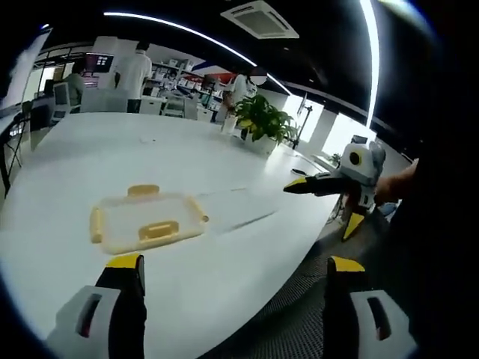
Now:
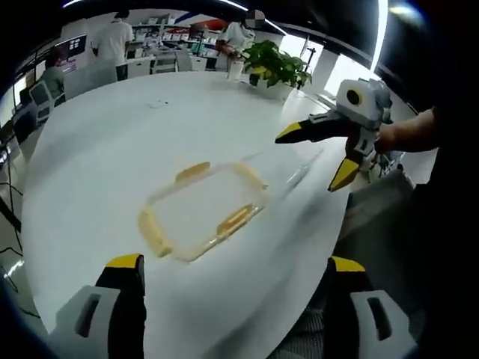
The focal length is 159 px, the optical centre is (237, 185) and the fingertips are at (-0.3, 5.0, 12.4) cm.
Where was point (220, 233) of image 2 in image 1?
[142, 239]
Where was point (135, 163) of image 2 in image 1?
[108, 176]
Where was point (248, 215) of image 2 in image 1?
[175, 234]
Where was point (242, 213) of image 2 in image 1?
[164, 227]
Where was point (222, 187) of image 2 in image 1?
[165, 210]
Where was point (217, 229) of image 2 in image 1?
[139, 234]
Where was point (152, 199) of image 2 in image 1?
[106, 201]
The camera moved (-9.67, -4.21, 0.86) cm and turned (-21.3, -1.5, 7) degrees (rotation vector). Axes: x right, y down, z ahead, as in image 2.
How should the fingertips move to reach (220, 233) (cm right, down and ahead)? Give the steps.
Same point in image 1: (142, 239)
Lens distortion: too large to triangulate
Depth ≈ 18.8 cm
Right of the camera ≈ -2.0 cm
Down from the camera ≈ 6.0 cm
From the fingertips = (right, down, depth) - fingertips = (-2.0, 6.0, 18.8) - (-0.3, 5.0, 12.4) = (-1.7, 1.0, 6.4) cm
Between the fingers? no
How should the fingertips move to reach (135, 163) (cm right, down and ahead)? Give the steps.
Same point in image 1: (108, 176)
Lens distortion: too large to triangulate
Depth ≈ 24.3 cm
Right of the camera ≈ -18.3 cm
Down from the camera ≈ -3.9 cm
From the fingertips = (right, down, depth) - fingertips = (-18.3, -3.9, 24.3) - (-0.3, 5.0, 12.4) = (-18.0, -8.9, 11.9) cm
Between the fingers? no
